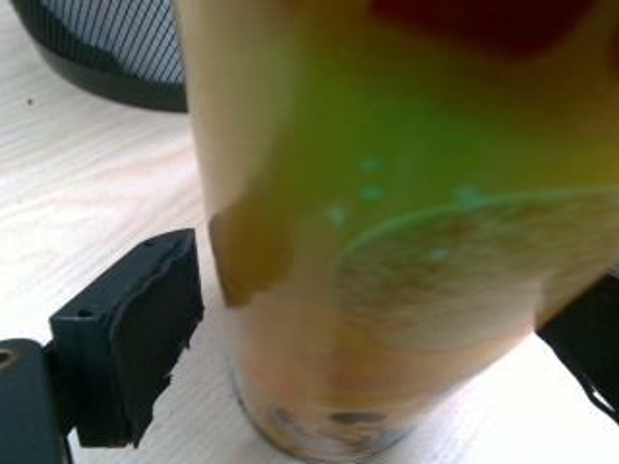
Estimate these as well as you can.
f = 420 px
distance from camera to the spot at pixel x=345, y=432?
A. 19.9 cm B. 38.2 cm C. 10.3 cm D. 73.6 cm
C
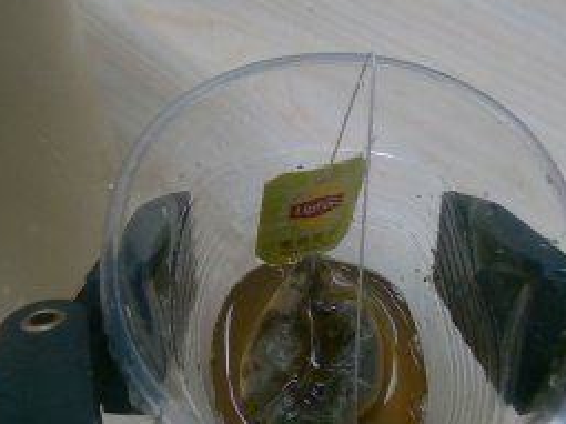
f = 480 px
distance from camera to the spot at pixel x=551, y=36?
A. 38.5 cm B. 24.8 cm
B
